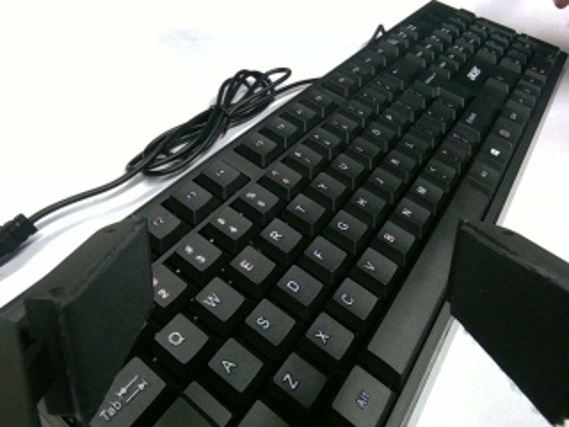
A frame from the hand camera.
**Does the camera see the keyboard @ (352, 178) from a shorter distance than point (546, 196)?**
yes

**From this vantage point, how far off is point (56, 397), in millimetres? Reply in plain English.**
Point (56, 397) sits 62 millimetres from the camera.

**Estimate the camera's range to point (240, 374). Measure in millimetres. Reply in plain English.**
Along the camera's viewing axis, point (240, 374) is 123 millimetres out.

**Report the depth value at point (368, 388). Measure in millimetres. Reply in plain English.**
In camera coordinates, point (368, 388) has a depth of 127 millimetres.

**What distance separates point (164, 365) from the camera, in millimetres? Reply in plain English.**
Point (164, 365) appears at a camera distance of 124 millimetres.

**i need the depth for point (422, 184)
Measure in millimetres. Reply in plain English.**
Relative to the camera, point (422, 184) sits at a depth of 195 millimetres.

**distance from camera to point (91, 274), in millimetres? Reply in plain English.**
In this image, the depth of point (91, 274) is roughly 67 millimetres.

